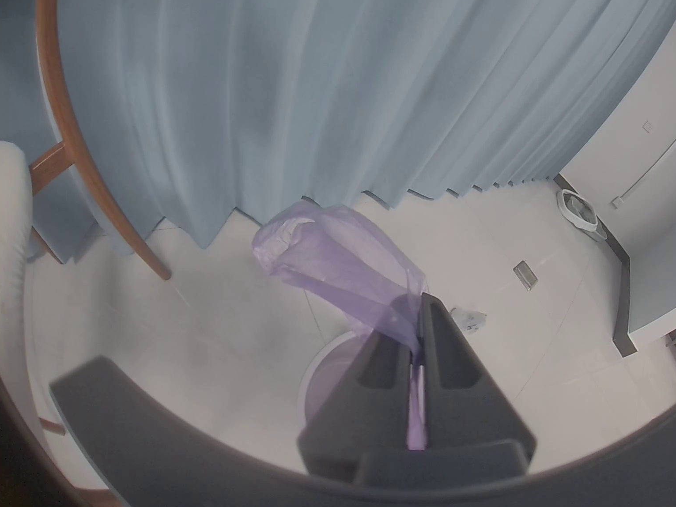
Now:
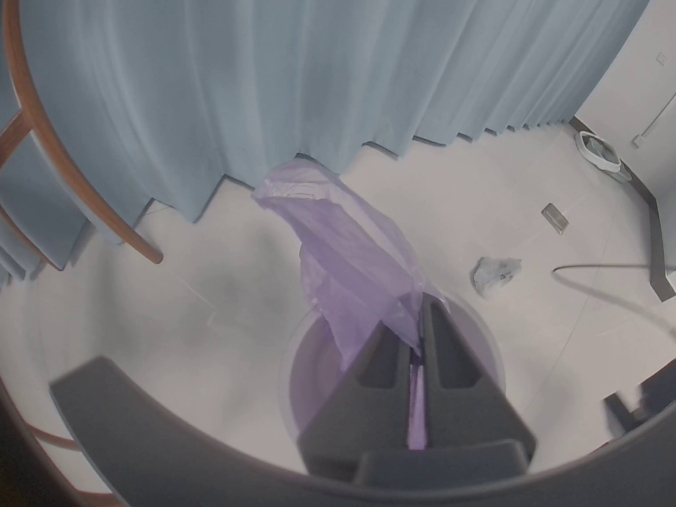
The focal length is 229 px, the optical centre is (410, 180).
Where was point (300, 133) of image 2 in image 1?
[309, 180]
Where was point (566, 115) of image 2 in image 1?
[551, 173]
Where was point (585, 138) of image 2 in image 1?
[566, 196]
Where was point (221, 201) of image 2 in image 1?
[230, 231]
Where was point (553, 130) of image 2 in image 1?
[536, 186]
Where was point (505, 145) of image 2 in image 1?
[489, 202]
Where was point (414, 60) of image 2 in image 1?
[418, 132]
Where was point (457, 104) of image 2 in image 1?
[449, 167]
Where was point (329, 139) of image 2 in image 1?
[335, 191]
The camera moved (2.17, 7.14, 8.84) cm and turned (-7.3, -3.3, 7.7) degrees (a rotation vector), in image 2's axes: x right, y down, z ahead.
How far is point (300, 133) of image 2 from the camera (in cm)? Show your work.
Same point in image 1: (309, 180)
Lens distortion: too large to triangulate
Depth ≈ 50.5 cm
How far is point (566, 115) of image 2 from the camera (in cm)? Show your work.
Same point in image 1: (551, 173)
Lens distortion: too large to triangulate
Depth ≈ 158.4 cm
